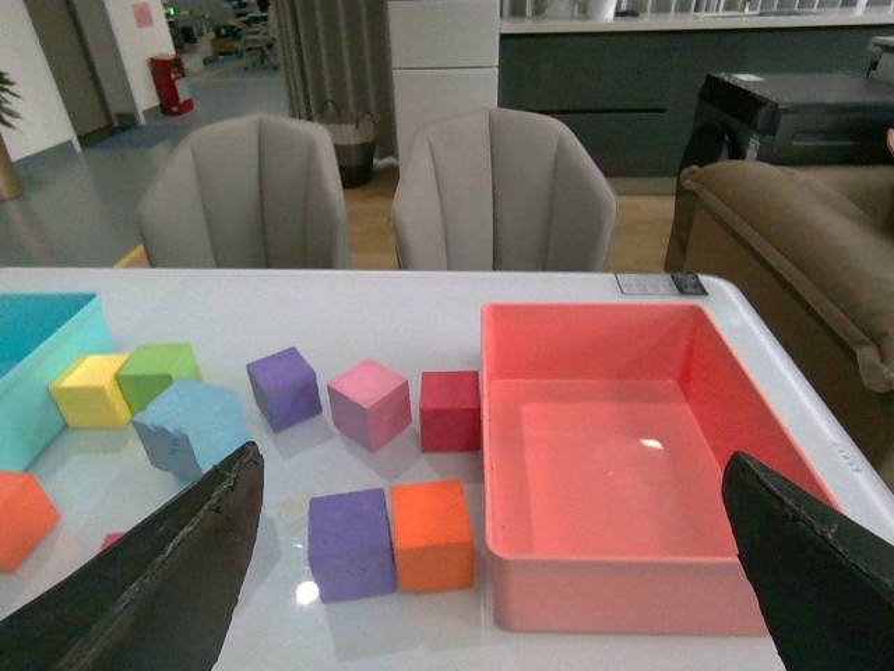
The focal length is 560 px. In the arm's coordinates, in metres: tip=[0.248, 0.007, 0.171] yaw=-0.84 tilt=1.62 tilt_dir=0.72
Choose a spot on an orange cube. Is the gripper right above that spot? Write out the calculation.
Orange cube: at (435, 534)
Where the gripper would land: below the image
Error right in the image ≈ -0.024 m
Error up in the image ≈ 0.225 m
Image right, in the arm's axes = (cos(yaw), sin(yaw)) = (cos(-0.84), sin(-0.84)) = (0.667, -0.745)
Image up, in the arm's axes = (-sin(yaw), cos(yaw)) = (0.745, 0.667)
Move = error right × image right + error up × image up = -0.024 × (0.667, -0.745) + 0.225 × (0.745, 0.667) = (0.152, 0.168) m
Target = tip + move = (0.248, 0.007) + (0.152, 0.168) = (0.400, 0.175) m
Length of the move = √(0.152² + 0.168²) = 0.227 m
Lined up (within 0.02 m)? 0.227 ≥ 0.02, so no
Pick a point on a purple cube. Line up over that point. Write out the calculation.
Purple cube: at (351, 543)
Where the gripper would land: below the image
Error right in the image ≈ -0.087 m
Error up in the image ≈ 0.220 m
Image right, in the arm's axes = (cos(yaw), sin(yaw)) = (cos(-0.84), sin(-0.84)) = (0.667, -0.745)
Image up, in the arm's axes = (-sin(yaw), cos(yaw)) = (0.745, 0.667)
Move = error right × image right + error up × image up = -0.087 × (0.667, -0.745) + 0.220 × (0.745, 0.667) = (0.106, 0.212) m
Target = tip + move = (0.248, 0.007) + (0.106, 0.212) = (0.354, 0.219) m
Length of the move = √(0.106² + 0.212²) = 0.237 m
Lined up before moving (within 0.02 m)? 0.237 ≥ 0.02, so no
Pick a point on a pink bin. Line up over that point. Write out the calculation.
Pink bin: at (630, 589)
Where the gripper would land: below the image
Error right in the image ≈ 0.107 m
Error up in the image ≈ 0.174 m
Image right, in the arm's axes = (cos(yaw), sin(yaw)) = (cos(-0.84), sin(-0.84)) = (0.667, -0.745)
Image up, in the arm's axes = (-sin(yaw), cos(yaw)) = (0.745, 0.667)
Move = error right × image right + error up × image up = 0.107 × (0.667, -0.745) + 0.174 × (0.745, 0.667) = (0.201, 0.036) m
Target = tip + move = (0.248, 0.007) + (0.201, 0.036) = (0.449, 0.043) m
Length of the move = √(0.201² + 0.036²) = 0.204 m
Lined up before moving (within 0.02 m)? 0.204 ≥ 0.02, so no
